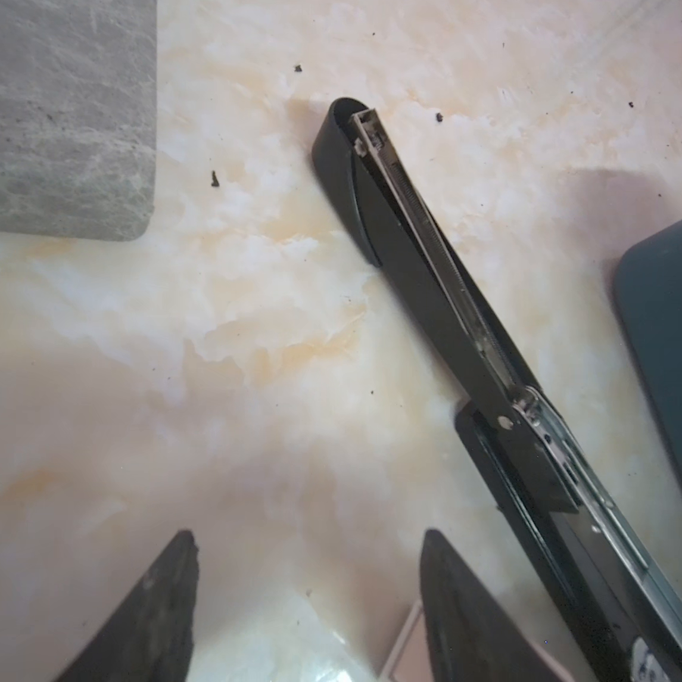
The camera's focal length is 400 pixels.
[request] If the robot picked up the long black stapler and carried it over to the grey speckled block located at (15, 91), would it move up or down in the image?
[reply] up
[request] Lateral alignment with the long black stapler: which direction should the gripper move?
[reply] right
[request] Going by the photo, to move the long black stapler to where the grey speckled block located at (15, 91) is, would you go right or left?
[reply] left
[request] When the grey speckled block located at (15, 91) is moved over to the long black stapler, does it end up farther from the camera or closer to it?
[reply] farther
